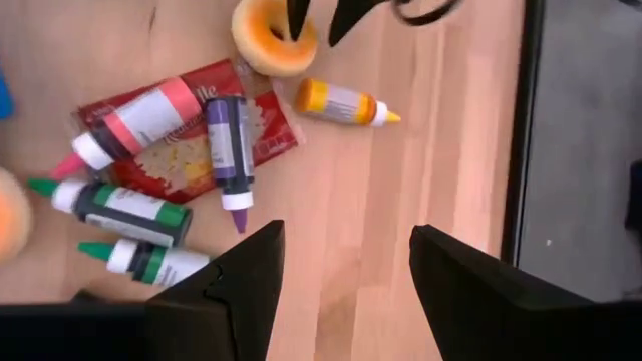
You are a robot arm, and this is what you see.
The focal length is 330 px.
pixel 544,201 depth estimate: 1869 mm
the coloured bottles at pixel 131,209 depth estimate: 252 mm
pixel 546,201 camera depth: 1877 mm
pixel 387,200 camera depth: 393 mm
depth reading for pixel 601,108: 2071 mm
Euclidean distance pixel 476,109 to the coloured bottles at pixel 131,209: 431 mm
viewer distance to pixel 294,81: 341 mm
depth diff pixel 476,109 - pixel 229,105: 178 mm
